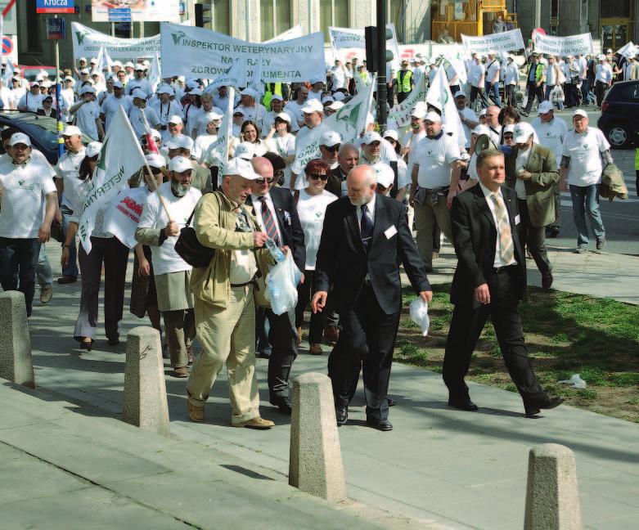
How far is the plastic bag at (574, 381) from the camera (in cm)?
932.8
